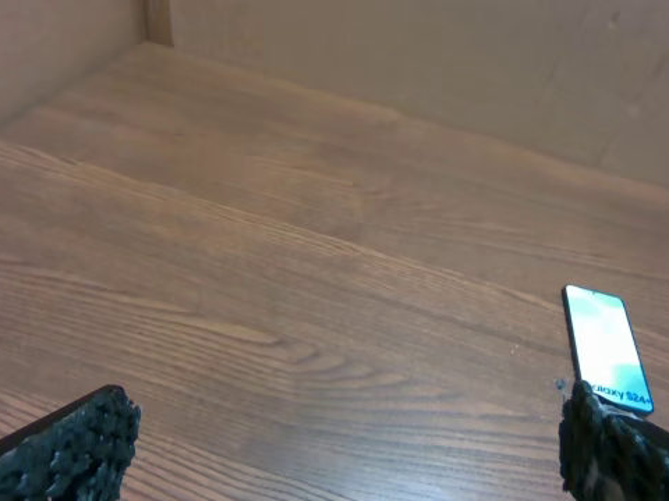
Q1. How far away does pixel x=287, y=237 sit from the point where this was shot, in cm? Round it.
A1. 55 cm

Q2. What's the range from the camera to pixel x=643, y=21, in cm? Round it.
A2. 64 cm

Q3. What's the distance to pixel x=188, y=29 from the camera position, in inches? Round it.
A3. 33 in

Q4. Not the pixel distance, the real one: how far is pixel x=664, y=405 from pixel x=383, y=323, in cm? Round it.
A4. 31 cm

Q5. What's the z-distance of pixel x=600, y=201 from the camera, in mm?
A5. 720 mm

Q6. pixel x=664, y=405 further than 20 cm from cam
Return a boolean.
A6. True

